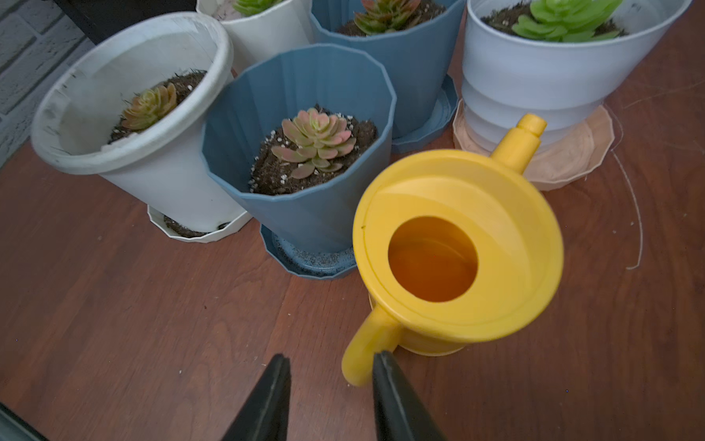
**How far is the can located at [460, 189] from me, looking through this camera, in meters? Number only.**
0.146

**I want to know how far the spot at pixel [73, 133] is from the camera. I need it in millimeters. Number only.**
214

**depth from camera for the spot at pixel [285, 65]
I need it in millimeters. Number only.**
219

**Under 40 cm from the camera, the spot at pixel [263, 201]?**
yes

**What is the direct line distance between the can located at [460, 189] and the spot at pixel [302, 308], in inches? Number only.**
6.7

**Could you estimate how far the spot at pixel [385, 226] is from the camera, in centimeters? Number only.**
13.8

